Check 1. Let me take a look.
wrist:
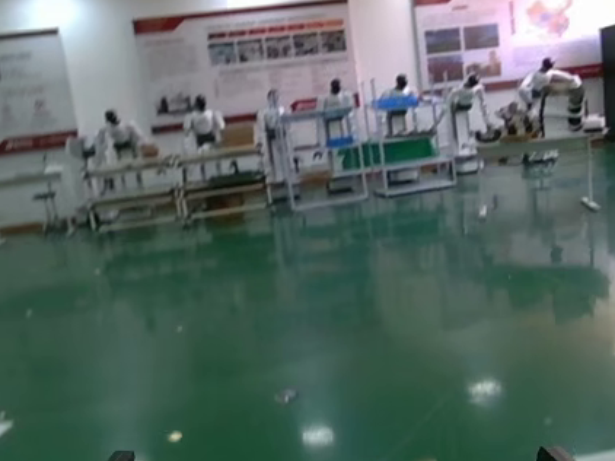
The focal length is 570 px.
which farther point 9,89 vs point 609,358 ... point 9,89
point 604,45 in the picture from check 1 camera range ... 7.88 meters
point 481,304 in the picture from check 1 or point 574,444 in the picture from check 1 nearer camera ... point 574,444 in the picture from check 1
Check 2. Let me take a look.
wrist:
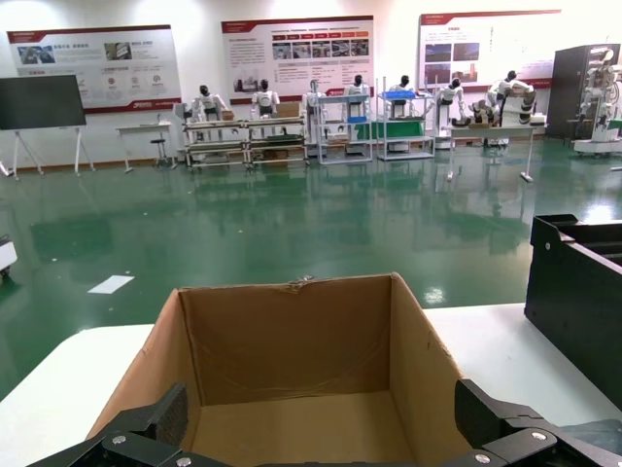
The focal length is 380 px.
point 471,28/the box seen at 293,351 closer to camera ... the box seen at 293,351
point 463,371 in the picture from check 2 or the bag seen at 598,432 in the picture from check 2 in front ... the bag seen at 598,432 in the picture from check 2
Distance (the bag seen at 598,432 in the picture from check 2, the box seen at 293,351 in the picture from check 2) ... 0.33 meters
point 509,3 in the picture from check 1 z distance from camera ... 8.02 meters
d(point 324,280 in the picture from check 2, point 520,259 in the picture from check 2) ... 2.51 meters
